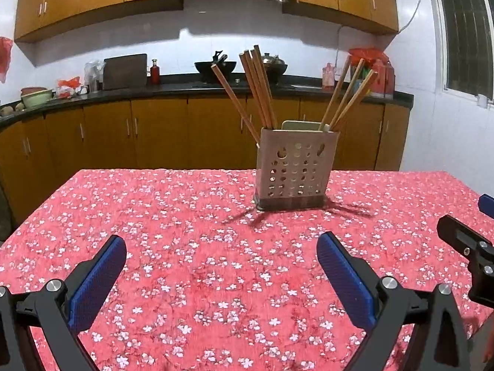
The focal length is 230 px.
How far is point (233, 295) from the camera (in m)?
0.23
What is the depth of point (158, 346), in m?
0.16
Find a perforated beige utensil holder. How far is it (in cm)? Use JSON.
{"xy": [295, 160], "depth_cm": 35.2}
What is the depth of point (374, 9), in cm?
132.3
